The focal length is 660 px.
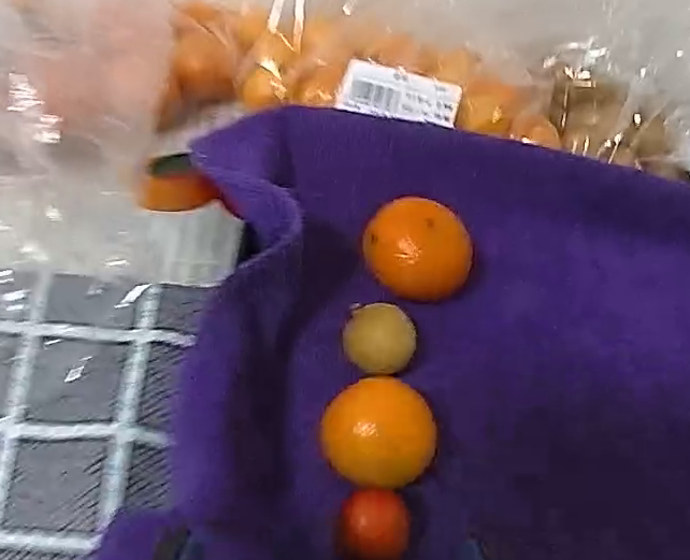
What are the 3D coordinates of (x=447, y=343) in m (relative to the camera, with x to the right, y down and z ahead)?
(0.038, 0.023, 0.246)

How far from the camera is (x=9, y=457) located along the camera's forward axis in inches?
7.57

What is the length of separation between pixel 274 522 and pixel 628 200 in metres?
0.220

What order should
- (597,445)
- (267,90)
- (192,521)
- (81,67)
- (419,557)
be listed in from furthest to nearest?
1. (267,90)
2. (81,67)
3. (597,445)
4. (419,557)
5. (192,521)

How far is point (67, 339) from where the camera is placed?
0.223 meters

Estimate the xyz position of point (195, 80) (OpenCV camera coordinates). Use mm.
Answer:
(-76, -105, 327)

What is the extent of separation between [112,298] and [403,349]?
10.9 cm

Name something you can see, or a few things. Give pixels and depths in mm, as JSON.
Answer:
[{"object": "purple towel", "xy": [601, 384], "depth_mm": 245}, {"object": "small yellow-green fruit", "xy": [381, 339], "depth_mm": 221}, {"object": "small red fruit", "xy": [372, 525], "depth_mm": 176}]

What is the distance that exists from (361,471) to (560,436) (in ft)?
0.272

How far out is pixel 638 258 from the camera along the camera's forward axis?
0.298m

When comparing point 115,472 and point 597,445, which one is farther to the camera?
point 597,445

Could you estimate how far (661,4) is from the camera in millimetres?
335

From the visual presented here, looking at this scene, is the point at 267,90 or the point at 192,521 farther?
the point at 267,90

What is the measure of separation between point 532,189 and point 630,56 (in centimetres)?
12.8

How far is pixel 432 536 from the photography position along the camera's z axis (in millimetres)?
194

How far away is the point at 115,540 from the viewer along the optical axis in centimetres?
14.0

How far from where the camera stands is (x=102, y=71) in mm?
267

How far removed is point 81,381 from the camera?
213mm
